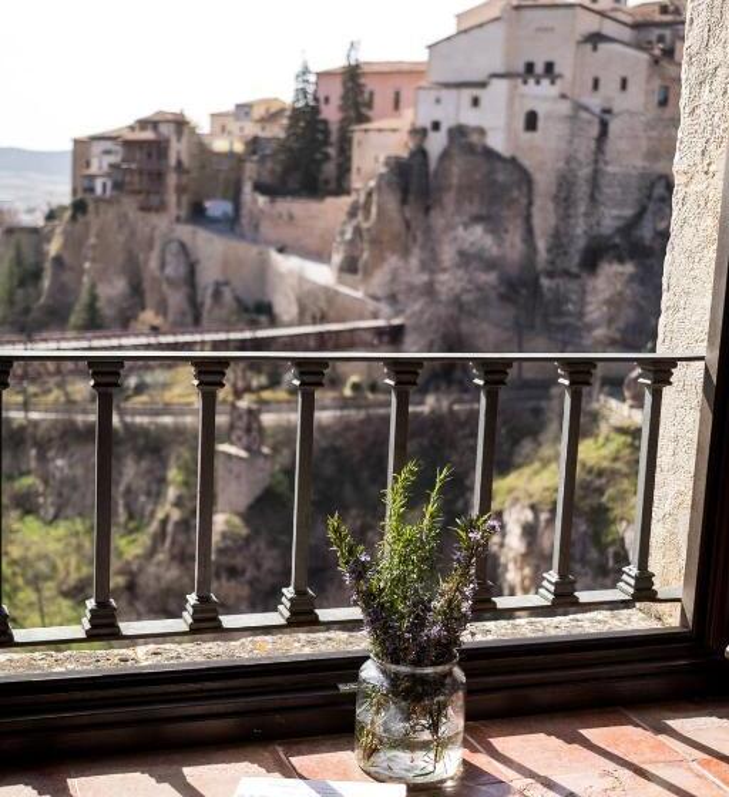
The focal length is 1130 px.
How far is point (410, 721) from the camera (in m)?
2.086
